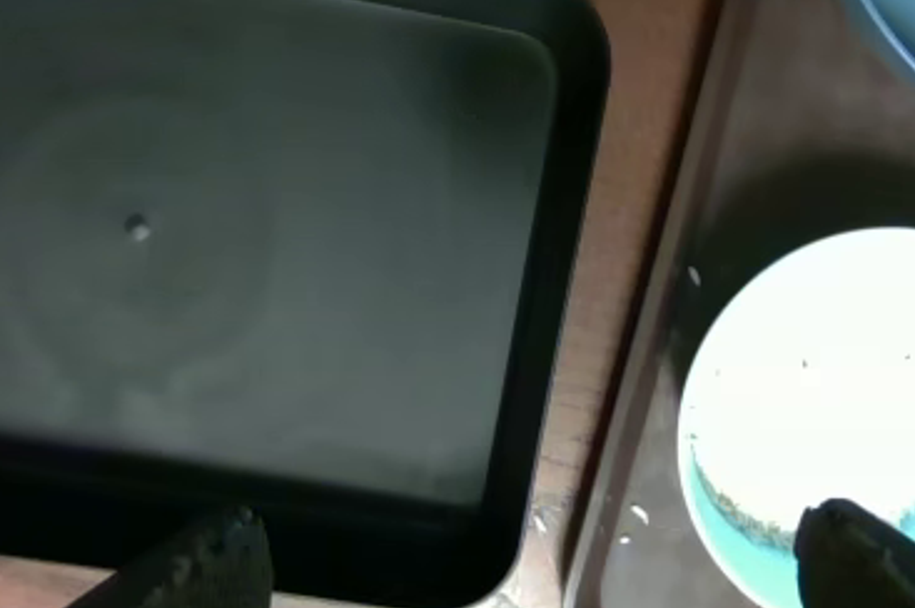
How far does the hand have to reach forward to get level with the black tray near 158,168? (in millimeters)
176 mm

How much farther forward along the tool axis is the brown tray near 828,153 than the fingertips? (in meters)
0.19 m

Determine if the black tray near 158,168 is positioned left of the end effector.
Yes

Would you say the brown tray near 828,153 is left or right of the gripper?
Right

